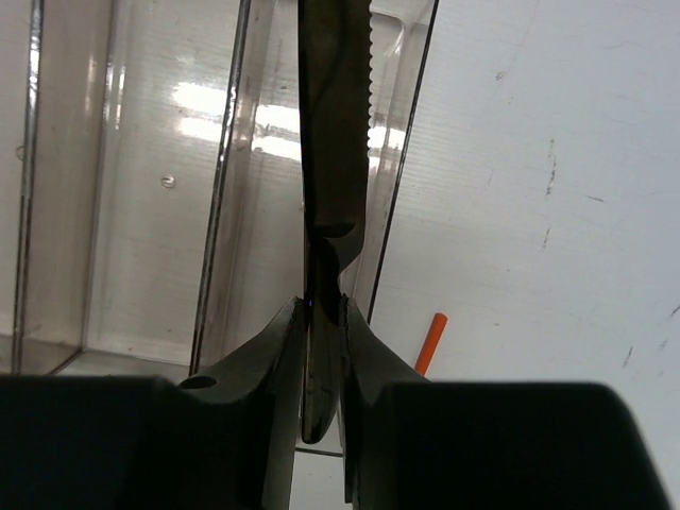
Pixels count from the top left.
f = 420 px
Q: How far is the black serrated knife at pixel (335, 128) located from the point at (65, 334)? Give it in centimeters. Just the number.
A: 21
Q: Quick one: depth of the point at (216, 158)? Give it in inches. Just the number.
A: 9
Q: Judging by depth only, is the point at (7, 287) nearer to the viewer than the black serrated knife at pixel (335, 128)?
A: No.
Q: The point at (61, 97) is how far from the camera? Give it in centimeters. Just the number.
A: 19
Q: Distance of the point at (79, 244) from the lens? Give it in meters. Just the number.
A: 0.24
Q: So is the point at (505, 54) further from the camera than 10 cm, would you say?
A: Yes.
